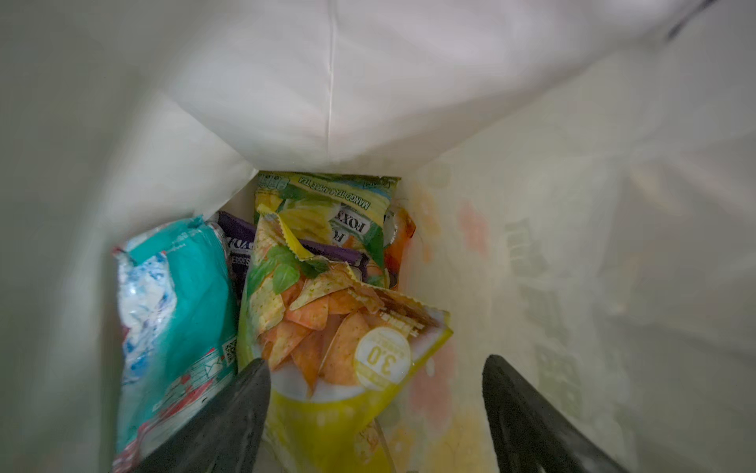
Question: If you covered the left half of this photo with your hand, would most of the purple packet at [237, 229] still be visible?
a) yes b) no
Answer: b)

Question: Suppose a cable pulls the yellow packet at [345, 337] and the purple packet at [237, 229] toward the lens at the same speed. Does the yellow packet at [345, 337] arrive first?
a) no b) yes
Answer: b)

